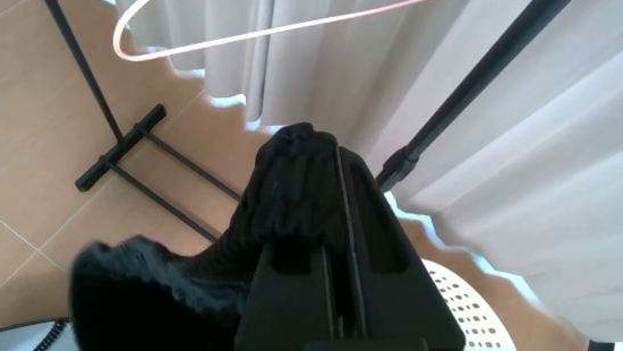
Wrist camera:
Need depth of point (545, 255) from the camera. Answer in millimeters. 1165 millimeters.
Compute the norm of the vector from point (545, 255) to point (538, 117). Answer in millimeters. 572 millimeters.
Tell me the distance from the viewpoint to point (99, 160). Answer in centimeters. 121.0 centimeters.
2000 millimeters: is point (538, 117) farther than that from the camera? No.
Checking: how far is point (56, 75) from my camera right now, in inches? 52.7 inches.
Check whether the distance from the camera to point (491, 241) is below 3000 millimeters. Yes.
